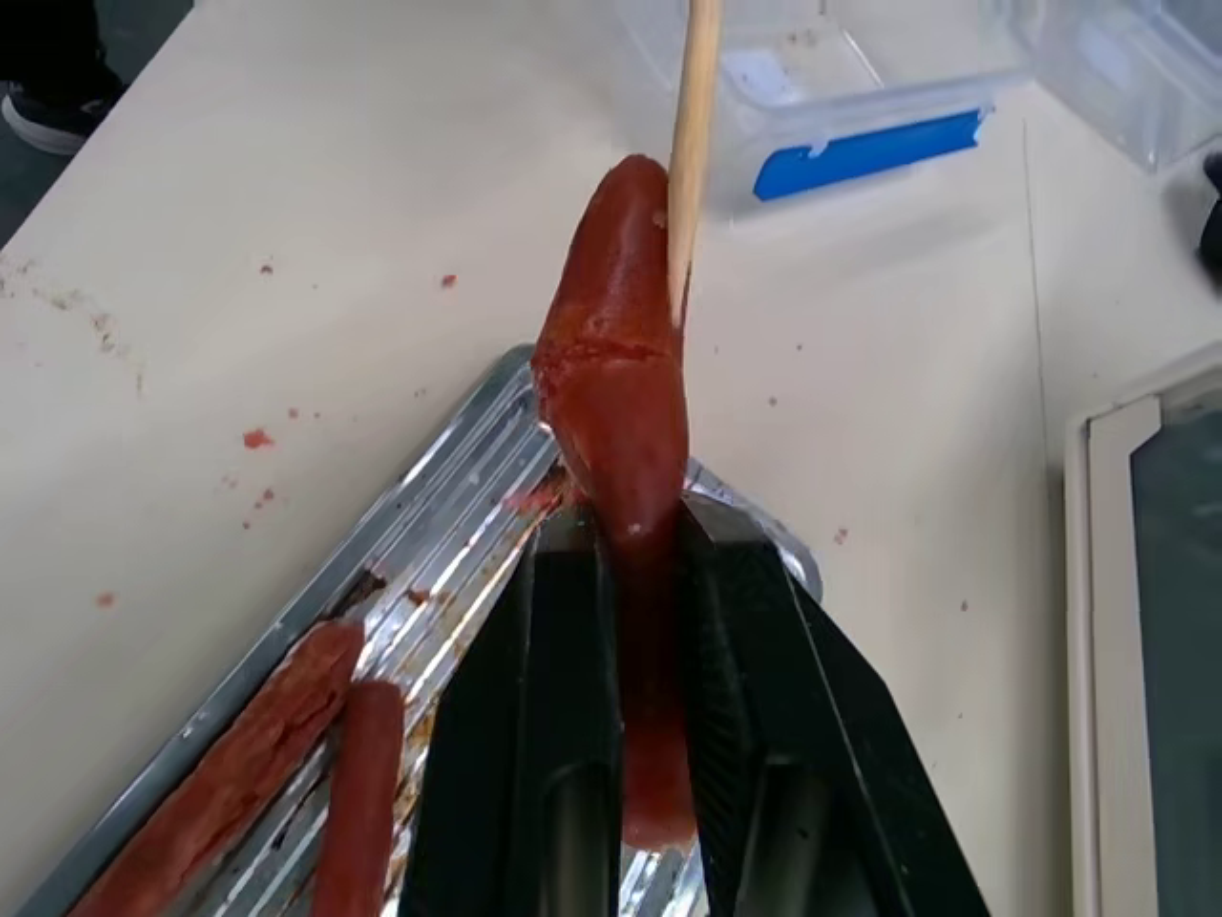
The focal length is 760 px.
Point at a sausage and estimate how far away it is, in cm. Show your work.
Position in the image: (617, 411)
Endpoints: (597, 190), (636, 846)
Size in pixels = sqrt((636 - 597)**2 + (846 - 190)**2) = 657 px
Physical size ~ 7.9 cm
Distance from the camera = focal length * physical size / size in pixels = 760 * 7.9 / 657 = 9.1 cm
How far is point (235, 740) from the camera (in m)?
0.176
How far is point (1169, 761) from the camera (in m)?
0.240
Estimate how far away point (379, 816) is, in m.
0.184
